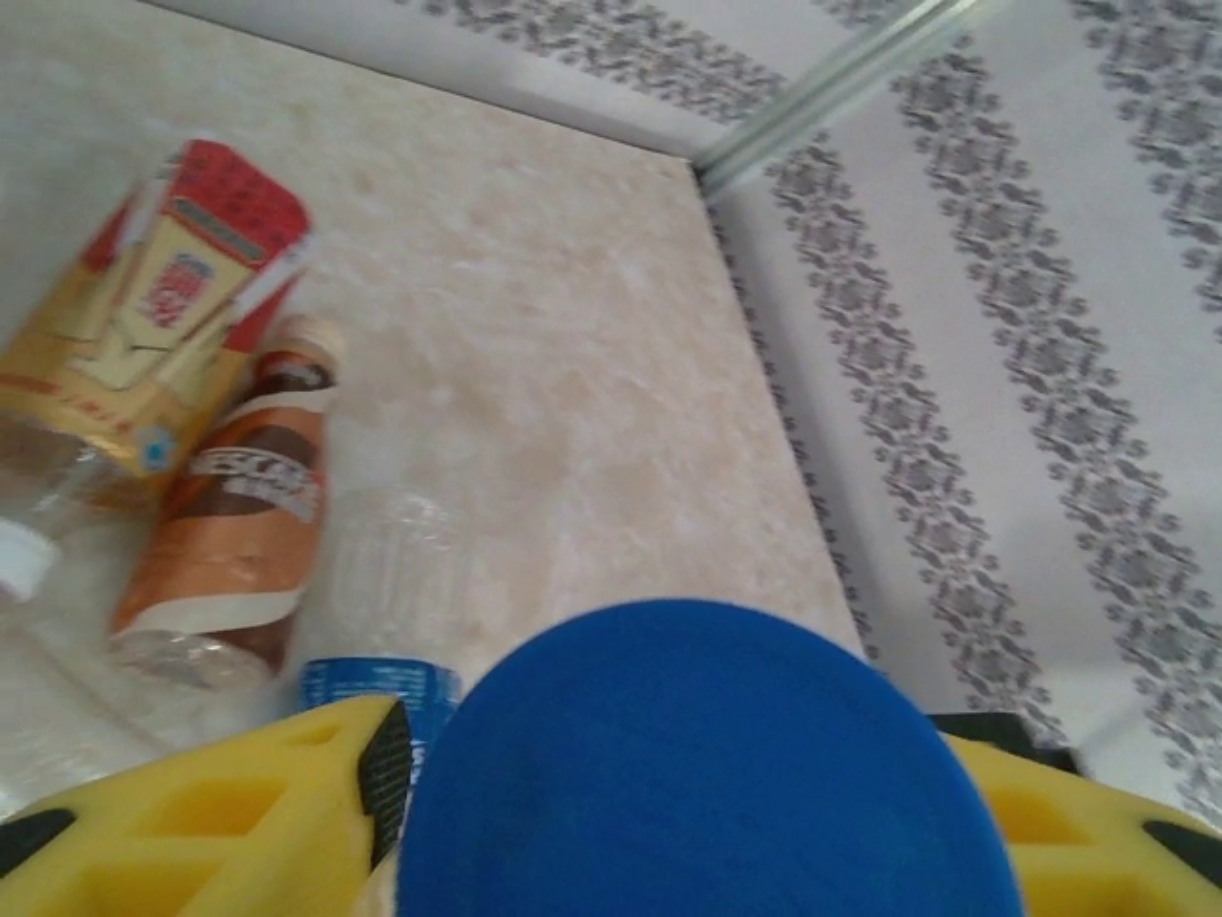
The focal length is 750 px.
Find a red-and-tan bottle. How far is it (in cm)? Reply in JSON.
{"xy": [205, 612], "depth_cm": 24.2}
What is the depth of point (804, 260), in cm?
72.5
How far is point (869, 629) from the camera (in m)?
0.727
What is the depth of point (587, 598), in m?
0.446
